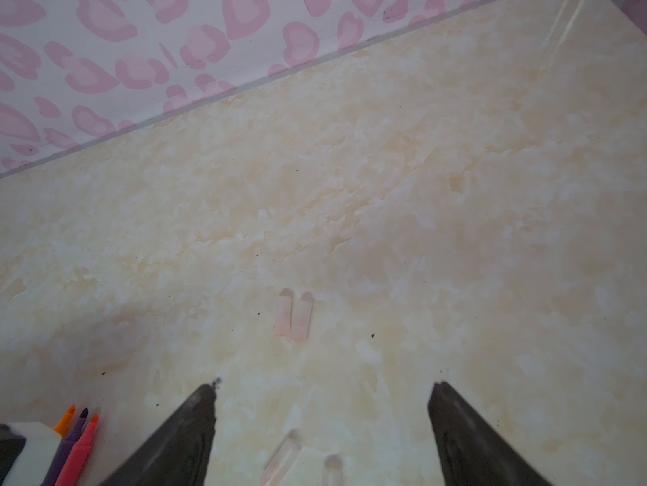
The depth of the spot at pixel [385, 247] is 28 cm.
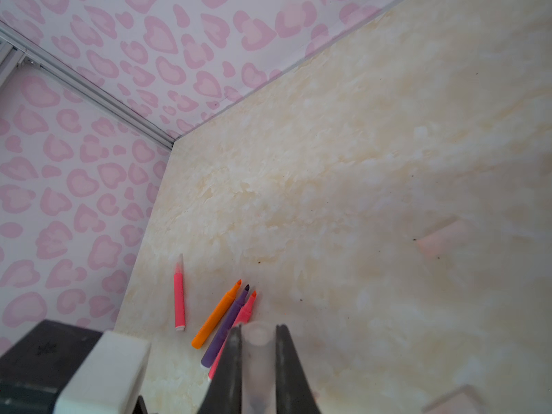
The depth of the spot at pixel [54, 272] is 52 cm.
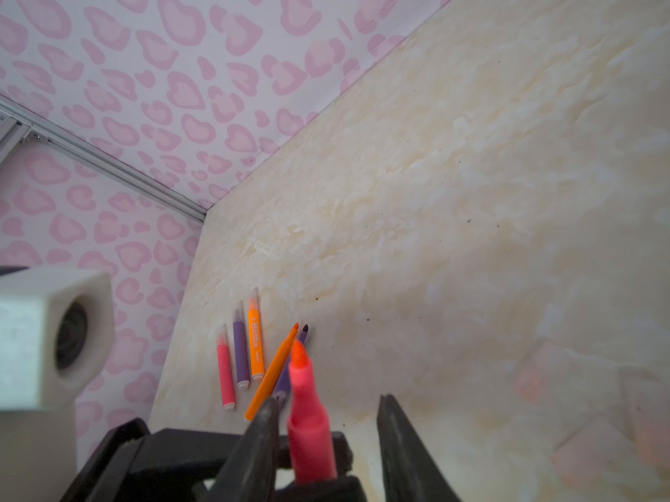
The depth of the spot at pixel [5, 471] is 7 cm.
